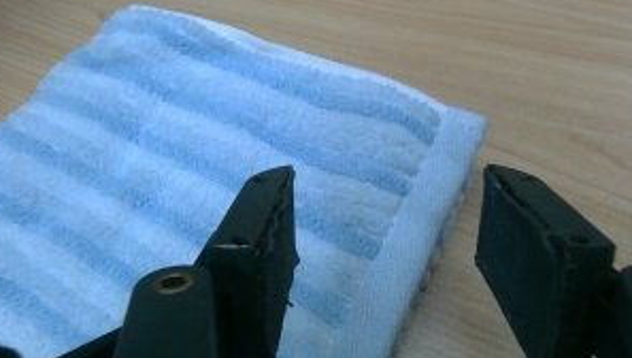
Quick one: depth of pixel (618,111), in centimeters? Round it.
15 centimeters.

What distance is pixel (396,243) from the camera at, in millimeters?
114 millimeters.

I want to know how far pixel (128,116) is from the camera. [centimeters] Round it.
15 centimeters.

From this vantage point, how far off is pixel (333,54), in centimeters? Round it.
18 centimeters.

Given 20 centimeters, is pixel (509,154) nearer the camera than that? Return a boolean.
True

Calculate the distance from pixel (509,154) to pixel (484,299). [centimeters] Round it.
5 centimeters.

